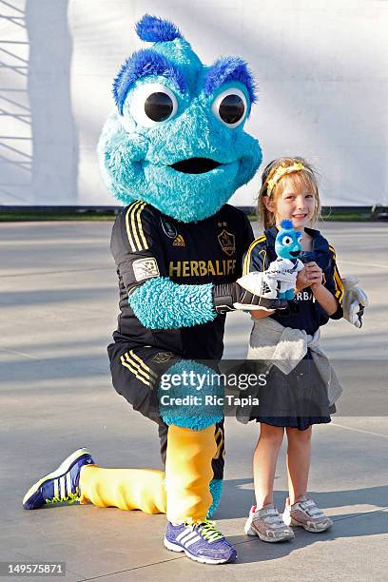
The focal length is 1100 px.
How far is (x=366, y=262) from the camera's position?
11508 millimetres

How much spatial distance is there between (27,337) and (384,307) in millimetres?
2980

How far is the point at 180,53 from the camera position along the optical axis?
159 inches

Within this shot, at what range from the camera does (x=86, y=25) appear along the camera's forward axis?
17781mm

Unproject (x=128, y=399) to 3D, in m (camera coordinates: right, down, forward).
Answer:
(-0.23, 0.38, 3.90)

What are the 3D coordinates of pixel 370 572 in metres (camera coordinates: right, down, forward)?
(0.57, 0.91, 3.58)

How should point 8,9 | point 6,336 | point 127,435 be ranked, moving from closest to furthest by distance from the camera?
1. point 127,435
2. point 6,336
3. point 8,9

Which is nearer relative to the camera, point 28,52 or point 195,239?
point 195,239

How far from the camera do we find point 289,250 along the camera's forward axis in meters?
3.60

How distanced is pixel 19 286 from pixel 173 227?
5800 millimetres

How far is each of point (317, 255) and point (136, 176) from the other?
711mm

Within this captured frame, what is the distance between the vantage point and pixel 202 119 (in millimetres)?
3967

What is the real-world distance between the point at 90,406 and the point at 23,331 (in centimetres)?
213

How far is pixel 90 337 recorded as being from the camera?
24.7 feet

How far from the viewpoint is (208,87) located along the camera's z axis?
402 cm

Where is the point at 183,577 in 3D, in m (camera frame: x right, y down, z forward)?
(-0.03, 0.92, 3.53)

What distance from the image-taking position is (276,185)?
4004 millimetres

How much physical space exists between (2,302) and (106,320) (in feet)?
3.80

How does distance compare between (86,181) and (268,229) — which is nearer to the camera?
(268,229)

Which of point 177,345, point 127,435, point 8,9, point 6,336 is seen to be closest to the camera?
point 177,345

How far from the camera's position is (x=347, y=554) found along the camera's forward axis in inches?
147

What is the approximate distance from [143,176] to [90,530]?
1.29 metres
